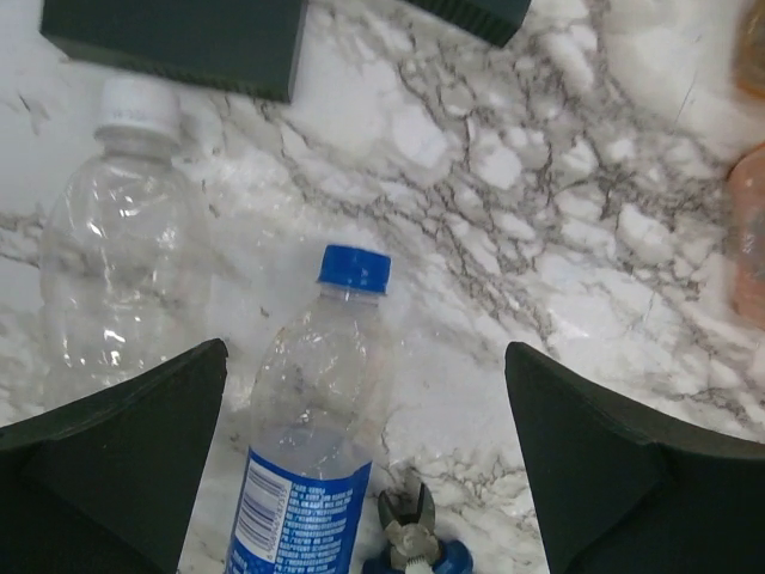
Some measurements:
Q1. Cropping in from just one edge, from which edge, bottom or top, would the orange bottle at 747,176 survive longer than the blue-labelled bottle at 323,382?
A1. bottom

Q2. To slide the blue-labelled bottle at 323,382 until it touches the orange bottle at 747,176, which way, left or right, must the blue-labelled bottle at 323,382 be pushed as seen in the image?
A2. right

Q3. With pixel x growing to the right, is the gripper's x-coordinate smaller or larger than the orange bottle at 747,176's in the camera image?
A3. smaller

